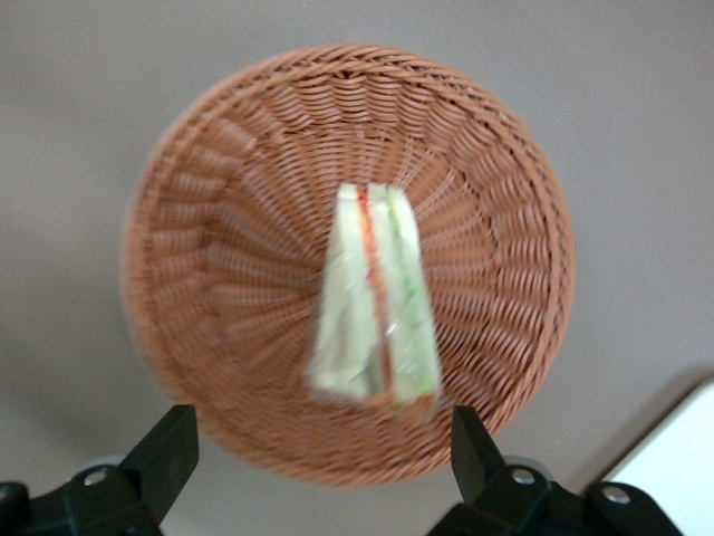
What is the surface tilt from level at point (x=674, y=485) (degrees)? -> 0 deg
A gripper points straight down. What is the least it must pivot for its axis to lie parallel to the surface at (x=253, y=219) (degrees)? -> 88 deg
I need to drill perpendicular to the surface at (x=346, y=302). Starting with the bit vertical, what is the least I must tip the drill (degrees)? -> 69 deg
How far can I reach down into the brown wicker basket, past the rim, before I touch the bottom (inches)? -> 1.7 inches
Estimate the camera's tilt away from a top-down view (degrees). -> 11 deg
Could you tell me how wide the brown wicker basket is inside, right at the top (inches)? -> 10.9 inches
